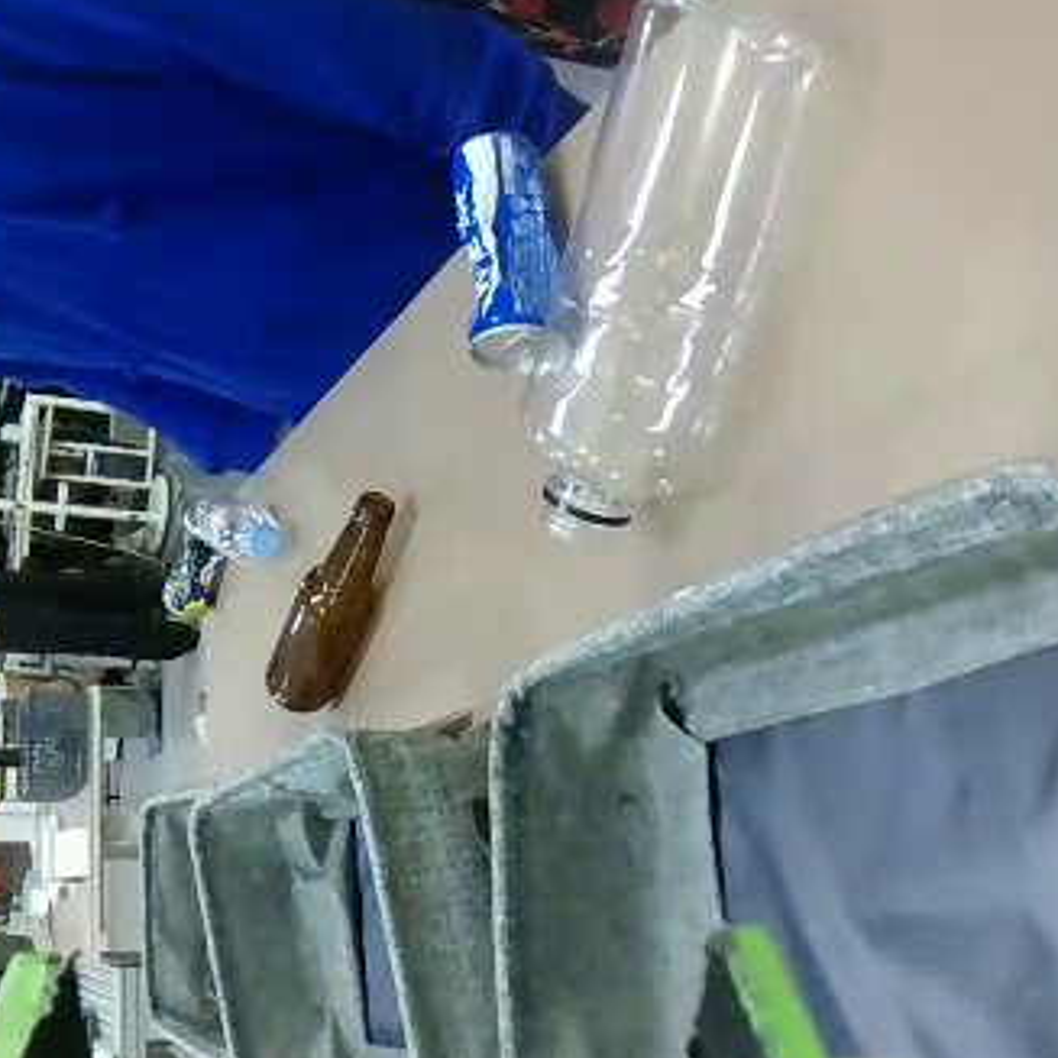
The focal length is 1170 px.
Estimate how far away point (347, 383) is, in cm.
89.8
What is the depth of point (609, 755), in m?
0.486
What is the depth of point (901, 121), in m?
0.374
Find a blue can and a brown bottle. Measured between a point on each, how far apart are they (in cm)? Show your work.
Blue can: pixel (503, 195), depth ~ 58.4 cm
Brown bottle: pixel (328, 622), depth ~ 81.3 cm
Gap across the image ~ 24.5 cm
Depth gap = 81.3 - 58.4 = 22.9 cm
Distance = sqrt(gap across the image**2 + depth gap**2) = sqrt(24.5**2 + 22.9**2) = 33.5 cm
